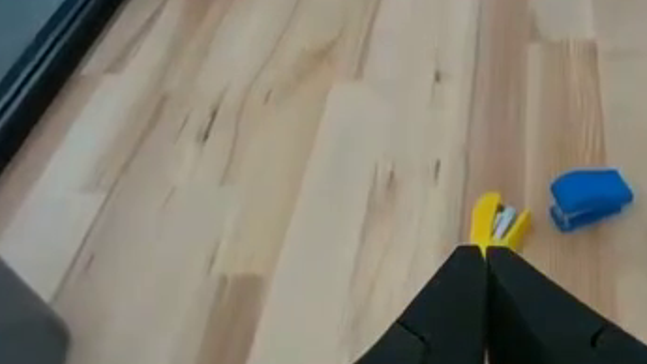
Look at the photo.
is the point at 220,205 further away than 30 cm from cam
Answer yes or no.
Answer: yes
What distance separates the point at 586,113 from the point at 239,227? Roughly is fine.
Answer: roughly 21 cm
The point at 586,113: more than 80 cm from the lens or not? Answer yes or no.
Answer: no
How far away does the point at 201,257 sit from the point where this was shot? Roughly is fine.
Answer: Close to 36 cm.
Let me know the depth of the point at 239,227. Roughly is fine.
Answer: That's 37 cm.
